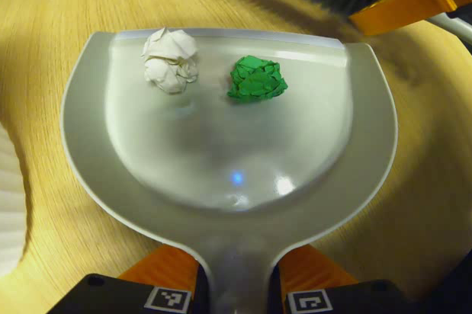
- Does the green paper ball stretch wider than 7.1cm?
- no
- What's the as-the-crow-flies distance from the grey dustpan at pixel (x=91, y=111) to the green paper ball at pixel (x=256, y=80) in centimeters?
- 12.0cm
